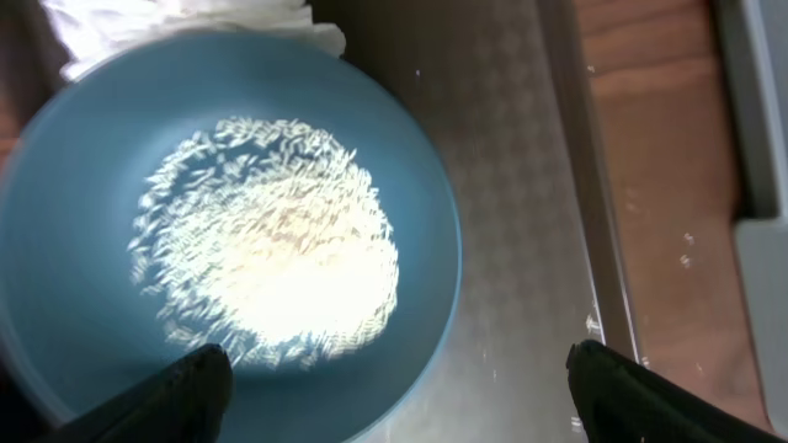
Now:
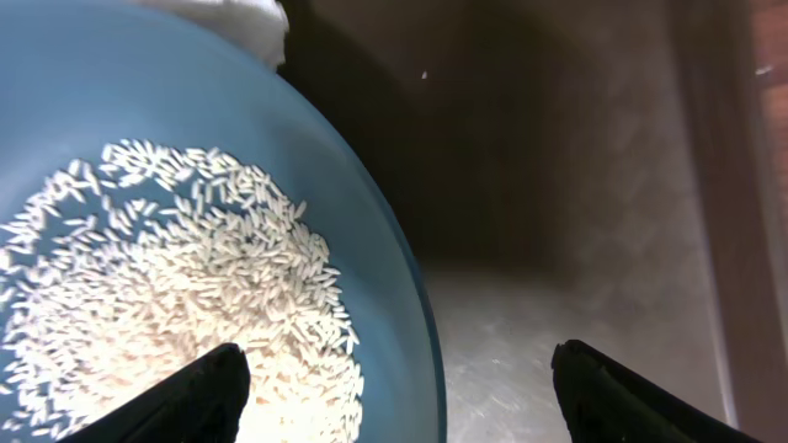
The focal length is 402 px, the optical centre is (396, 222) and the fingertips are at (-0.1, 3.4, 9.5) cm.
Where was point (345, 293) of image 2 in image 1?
[382, 200]
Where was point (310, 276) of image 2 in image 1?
[361, 193]
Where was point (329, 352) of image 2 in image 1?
[376, 237]
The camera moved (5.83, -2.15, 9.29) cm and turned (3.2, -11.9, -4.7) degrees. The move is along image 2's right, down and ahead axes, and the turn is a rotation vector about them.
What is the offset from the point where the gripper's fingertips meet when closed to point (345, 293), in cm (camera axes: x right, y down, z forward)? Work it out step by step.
In image 1: (382, 200)
Lens distortion: small
Without the rotation = (382, 200) rotated by (-3.2, 11.9, 4.7) degrees = (467, 225)
Disparity in x = 467 − 345 = 122 px
Pixels from centre = 467 − 396 = 71 px
Depth = (focal length × move right − pixels from centre × move ahead) / disparity = (402 × 5.83 − 71 × 9.29) / 122 = (2343.66 − 659.59) / 122 = 1684.07 / 122 = 13.8 cm
Right of the camera = (x − centre x) × depth / focal length = (345 − 396) × 13.8 / 402 = -1.8 cm
Down from the camera = (y − centre y) × depth / focal length = (293 − 222) × 13.8 / 402 = 2.4 cm
Offset = (right, down, depth) − fingertips = (-1.8, 2.4, 13.8) − (-0.1, 3.4, 9.5) = (-1.7, -1.0, 4.3) cm
Between the fingers? no
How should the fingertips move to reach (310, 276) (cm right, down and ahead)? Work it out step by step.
In image 1: (361, 193)
Lens distortion: small
Without the rotation = (361, 193) rotated by (-3.2, 11.9, 4.7) degrees = (446, 216)
Disparity in x = 446 − 310 = 136 px
Pixels from centre = 446 − 396 = 50 px
Depth = (focal length × move right − pixels from centre × move ahead) / disparity = (402 × 5.83 − 50 × 9.29) / 136 = (2343.66 − 464.5) / 136 = 1879.16 / 136 = 13.8 cm
Right of the camera = (x − centre x) × depth / focal length = (310 − 396) × 13.8 / 402 = -3.0 cm
Down from the camera = (y − centre y) × depth / focal length = (276 − 222) × 13.8 / 402 = 1.9 cm
Offset = (right, down, depth) − fingertips = (-3.0, 1.9, 13.8) − (-0.1, 3.4, 9.5) = (-2.9, -1.5, 4.3) cm
Between the fingers? no
